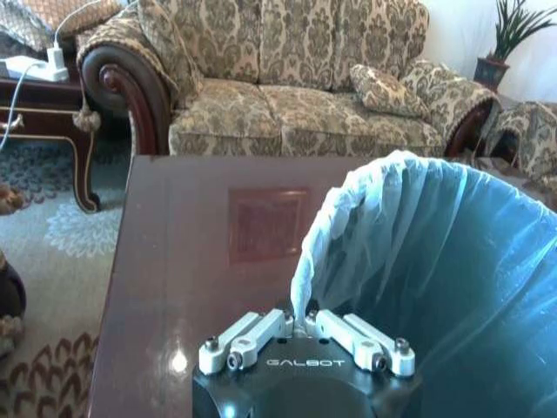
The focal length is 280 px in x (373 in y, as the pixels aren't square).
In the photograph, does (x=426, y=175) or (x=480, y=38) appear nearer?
(x=426, y=175)

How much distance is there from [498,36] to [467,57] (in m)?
0.25

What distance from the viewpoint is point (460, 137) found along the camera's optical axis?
5.844 ft

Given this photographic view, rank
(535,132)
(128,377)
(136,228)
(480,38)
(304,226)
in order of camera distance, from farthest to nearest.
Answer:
(480,38)
(535,132)
(304,226)
(136,228)
(128,377)

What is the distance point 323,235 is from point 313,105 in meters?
1.46

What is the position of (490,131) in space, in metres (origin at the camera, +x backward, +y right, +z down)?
(-1.820, 1.345, -0.383)

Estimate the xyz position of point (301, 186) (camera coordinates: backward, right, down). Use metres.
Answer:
(-0.910, 0.059, -0.058)

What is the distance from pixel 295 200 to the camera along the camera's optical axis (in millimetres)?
844

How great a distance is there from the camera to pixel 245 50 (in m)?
1.75

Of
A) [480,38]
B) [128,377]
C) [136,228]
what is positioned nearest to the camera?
[128,377]

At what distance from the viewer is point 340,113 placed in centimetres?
158.6

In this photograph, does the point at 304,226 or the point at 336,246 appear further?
the point at 304,226

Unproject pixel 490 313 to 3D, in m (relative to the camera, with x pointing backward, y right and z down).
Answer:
(-0.253, 0.187, 0.069)

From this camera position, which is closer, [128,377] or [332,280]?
[332,280]

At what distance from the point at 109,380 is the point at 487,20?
3.38 m

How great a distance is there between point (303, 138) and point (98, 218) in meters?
1.05

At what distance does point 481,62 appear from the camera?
8.337ft

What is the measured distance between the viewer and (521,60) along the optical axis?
2.85m

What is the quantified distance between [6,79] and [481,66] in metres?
3.29

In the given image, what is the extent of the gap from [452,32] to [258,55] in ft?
6.17

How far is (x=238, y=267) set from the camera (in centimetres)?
62.0

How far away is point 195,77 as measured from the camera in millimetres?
1447

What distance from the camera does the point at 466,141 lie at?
1841mm
